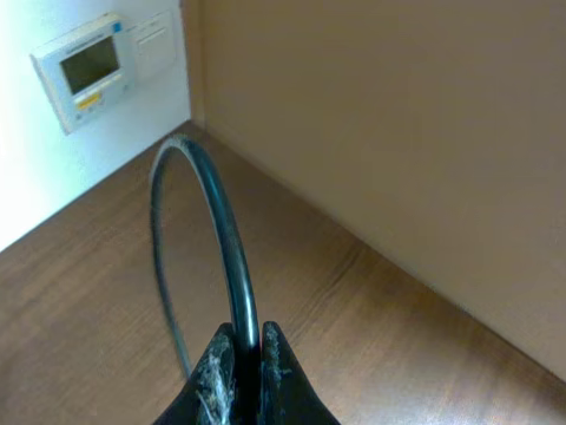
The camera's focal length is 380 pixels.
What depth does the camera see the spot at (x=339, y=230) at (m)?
About 0.660 m
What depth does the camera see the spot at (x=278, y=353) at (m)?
About 0.076 m
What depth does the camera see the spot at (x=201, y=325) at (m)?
About 0.534 m
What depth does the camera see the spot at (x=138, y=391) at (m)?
About 0.474 m
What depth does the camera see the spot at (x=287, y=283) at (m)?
About 0.590 m
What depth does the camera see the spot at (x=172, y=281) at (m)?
About 0.564 m
